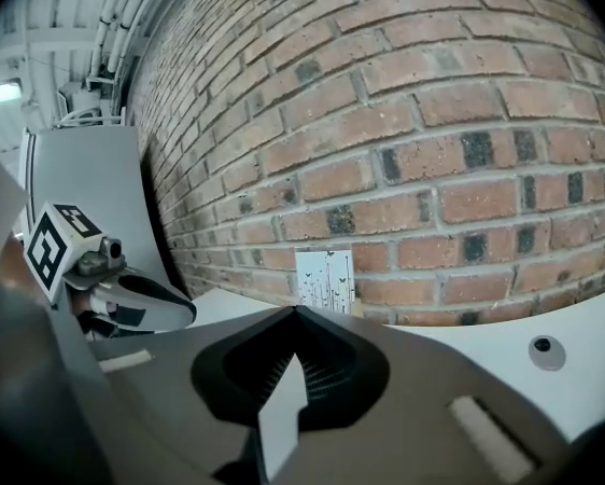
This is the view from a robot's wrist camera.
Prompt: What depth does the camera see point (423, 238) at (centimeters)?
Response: Depth: 18.2 cm.

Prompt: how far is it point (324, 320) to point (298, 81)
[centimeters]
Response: The distance is about 30.1 cm.

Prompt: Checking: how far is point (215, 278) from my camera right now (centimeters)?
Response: 48.6 cm or so.

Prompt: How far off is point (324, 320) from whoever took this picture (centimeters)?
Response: 8.6 cm.

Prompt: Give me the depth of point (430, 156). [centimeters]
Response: Looks like 14.7 cm.

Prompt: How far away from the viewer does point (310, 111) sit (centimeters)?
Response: It's about 19.2 cm away.

